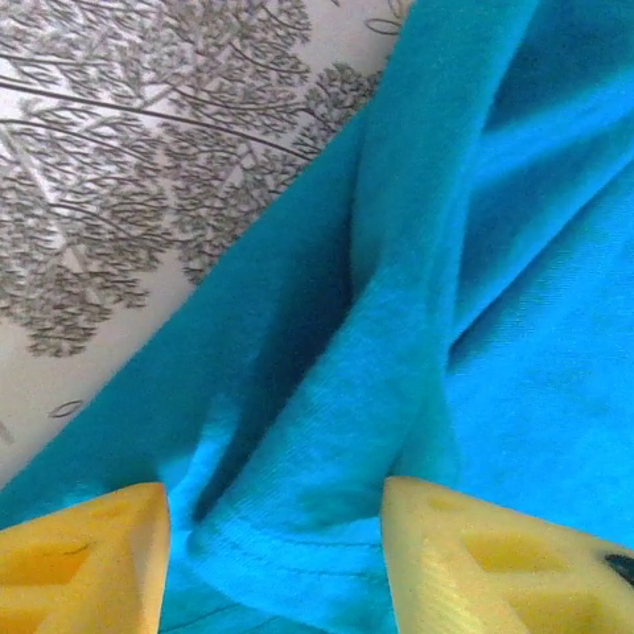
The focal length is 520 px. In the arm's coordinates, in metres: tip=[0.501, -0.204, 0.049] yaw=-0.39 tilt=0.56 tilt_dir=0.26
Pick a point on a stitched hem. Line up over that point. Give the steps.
Stitched hem: at (315, 528)
Going straight down, the gripper lands at: (275, 506)
Gap right in the image ≈ 0.006 m
Gap up in the image ≈ -0.005 m
Image right, in the arm's axes = (cos(yaw), sin(yaw)) = (cos(-0.39), sin(-0.39)) = (0.925, -0.380)
Image up, in the arm's axes = (-sin(yaw), cos(yaw)) = (0.380, 0.925)
Move = gap right × image right + gap up × image up = 0.006 × (0.925, -0.380) + (-0.005) × (0.380, 0.925) = (0.004, -0.007) m
Goal = tip + move = (0.501, -0.204) + (0.004, -0.007) = (0.505, -0.211) m
Length of the move = √(0.004² + (-0.007)²) = 0.008 m
Lined up already (within 0.02 m)? 0.008 < 0.02, so yes
